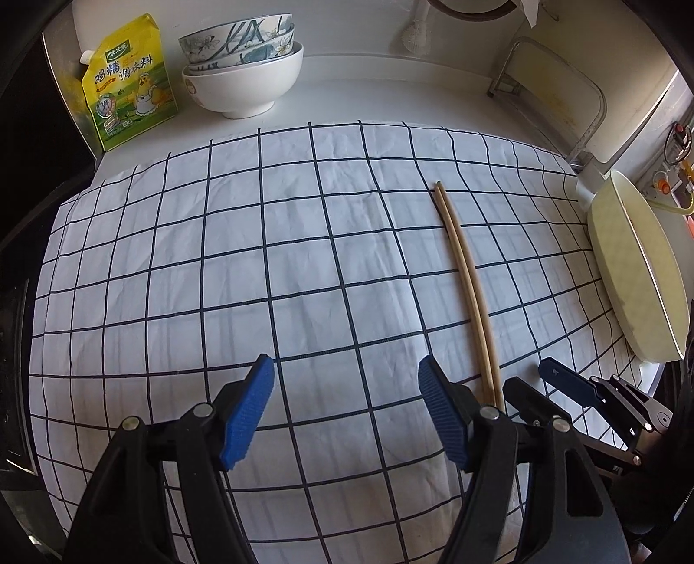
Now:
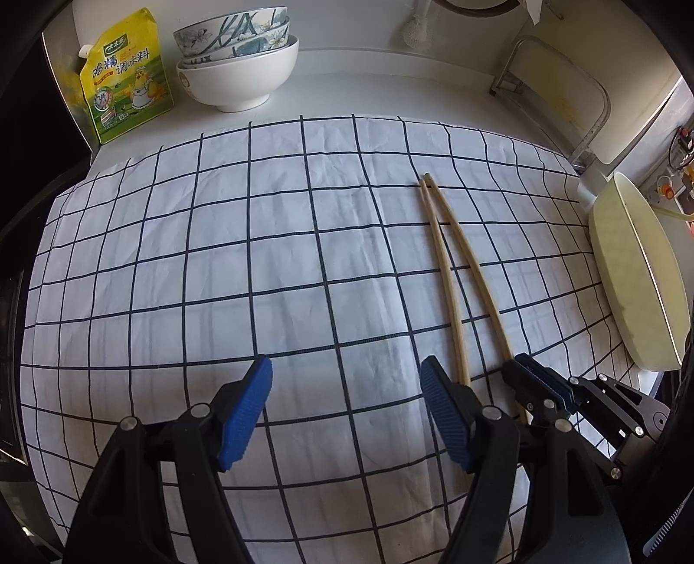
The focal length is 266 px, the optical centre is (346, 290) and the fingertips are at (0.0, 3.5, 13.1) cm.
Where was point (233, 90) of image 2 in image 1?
[240, 97]
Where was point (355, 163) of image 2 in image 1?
[364, 169]
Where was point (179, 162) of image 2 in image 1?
[188, 169]
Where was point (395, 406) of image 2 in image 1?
[413, 402]
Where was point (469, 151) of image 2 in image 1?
[471, 155]
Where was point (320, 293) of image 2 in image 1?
[338, 296]
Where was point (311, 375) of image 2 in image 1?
[332, 376]
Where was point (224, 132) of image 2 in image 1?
[233, 139]
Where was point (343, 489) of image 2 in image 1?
[366, 484]
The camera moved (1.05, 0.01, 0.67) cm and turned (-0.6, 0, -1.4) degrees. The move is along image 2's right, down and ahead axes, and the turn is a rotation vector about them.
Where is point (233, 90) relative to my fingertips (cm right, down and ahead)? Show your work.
Match in image 1: (240, 97)
Lens distortion: too large to triangulate
Estimated depth ≈ 18.8 cm
Right of the camera ≈ -11.0 cm
Down from the camera ≈ -19.6 cm
Offset = (right, down, depth) − fingertips = (-11.0, -19.6, 18.8) − (0.0, 3.5, 13.1) = (-11.0, -23.1, 5.7) cm
Between the fingers? no
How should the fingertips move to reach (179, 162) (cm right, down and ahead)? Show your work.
Match in image 1: (188, 169)
Lens distortion: too large to triangulate
Estimated depth ≈ 18.4 cm
Right of the camera ≈ -15.0 cm
Down from the camera ≈ -11.5 cm
Offset = (right, down, depth) − fingertips = (-15.0, -11.5, 18.4) − (0.0, 3.5, 13.1) = (-15.0, -15.0, 5.3) cm
Between the fingers? no
